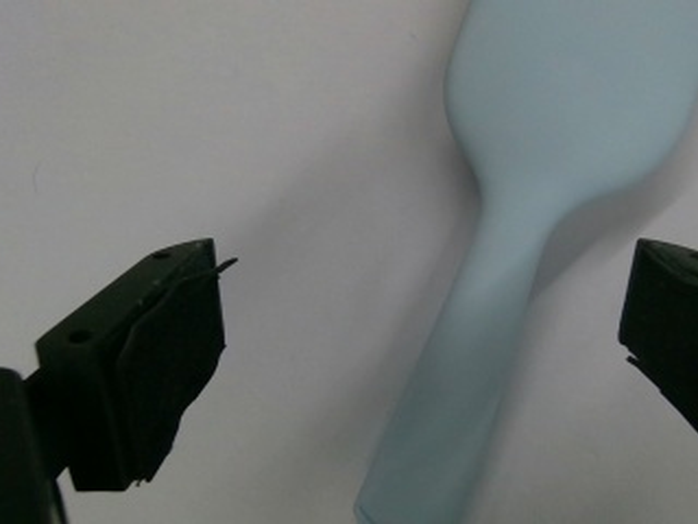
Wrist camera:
Prompt: Estimate how far from the lens pixel 461,162 is. (in millimetres)
Response: 170 millimeters

Prompt: Looking at this photo, is pixel 173,204 farther from the camera than pixel 142,470?
Response: yep

Prompt: Camera distance of pixel 206,492 in millimetres?
Response: 167 millimeters

Prompt: Camera distance of pixel 422,232 in millimetres?
Response: 168 millimeters

Prompt: Which of pixel 66,134 and pixel 681,182 is the camera farther from?
Response: pixel 66,134

Prompt: Measure the straight-line distance from pixel 461,162 to pixel 173,204. (in millimetres)
Response: 112 millimeters

Prompt: What is the direct line distance between pixel 142,470 and pixel 66,134 in millimetres?
Response: 184 millimeters

